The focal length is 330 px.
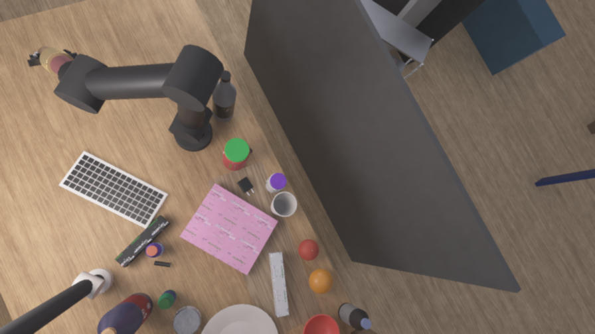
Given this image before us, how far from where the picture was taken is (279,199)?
119.8cm

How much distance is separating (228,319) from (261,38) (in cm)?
139.8

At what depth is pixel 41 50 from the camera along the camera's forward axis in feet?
2.99

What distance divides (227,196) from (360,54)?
65.8 centimetres

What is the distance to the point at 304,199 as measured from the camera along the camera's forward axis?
81.87 inches

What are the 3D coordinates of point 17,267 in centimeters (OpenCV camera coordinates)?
(-83.4, 30.0, 98.0)

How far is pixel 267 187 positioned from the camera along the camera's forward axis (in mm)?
1168

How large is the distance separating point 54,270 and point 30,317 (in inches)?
15.94

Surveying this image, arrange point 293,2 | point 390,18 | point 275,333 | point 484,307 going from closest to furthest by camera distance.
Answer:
point 275,333 < point 293,2 < point 390,18 < point 484,307

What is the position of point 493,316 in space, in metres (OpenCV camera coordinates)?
(1.334, 1.018, 2.235)

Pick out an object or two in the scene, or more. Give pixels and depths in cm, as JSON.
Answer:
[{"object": "bottle", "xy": [155, 250], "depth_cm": 98.5}, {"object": "jar", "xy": [236, 154], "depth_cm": 105.5}]

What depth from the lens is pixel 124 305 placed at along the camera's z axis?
0.86 meters

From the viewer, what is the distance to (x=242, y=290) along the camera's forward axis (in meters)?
1.12

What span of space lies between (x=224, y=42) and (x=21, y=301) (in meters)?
1.74

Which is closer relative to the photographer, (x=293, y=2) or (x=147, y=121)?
(x=147, y=121)

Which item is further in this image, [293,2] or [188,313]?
[293,2]

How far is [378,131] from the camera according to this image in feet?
3.94

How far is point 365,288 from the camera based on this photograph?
2059mm
